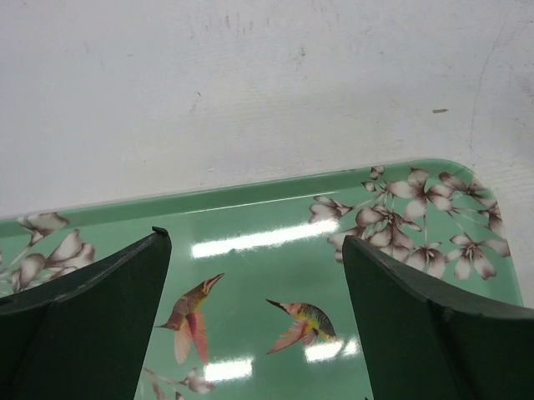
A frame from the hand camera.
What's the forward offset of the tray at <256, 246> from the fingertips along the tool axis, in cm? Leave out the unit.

5.4

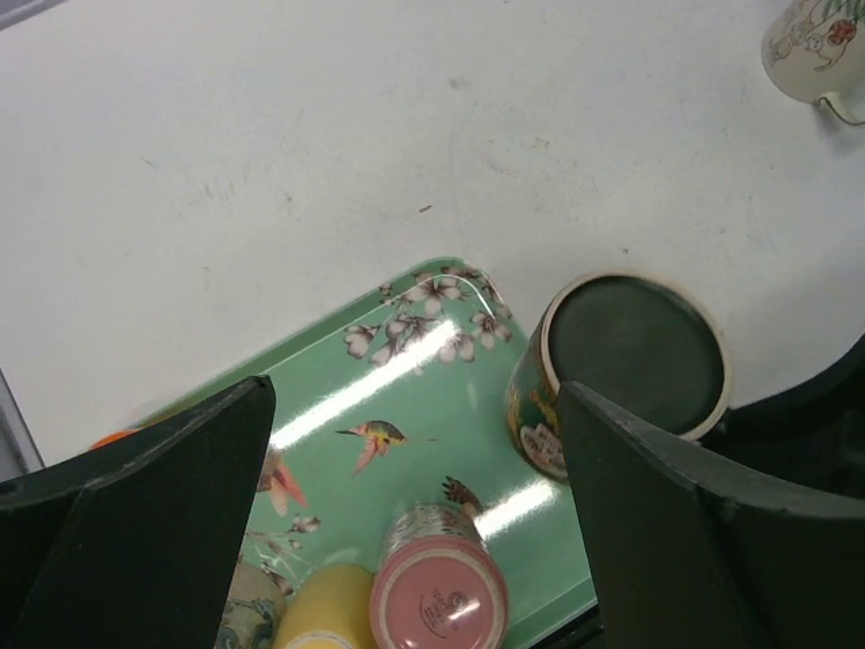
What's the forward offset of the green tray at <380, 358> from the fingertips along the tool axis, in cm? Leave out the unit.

18.7

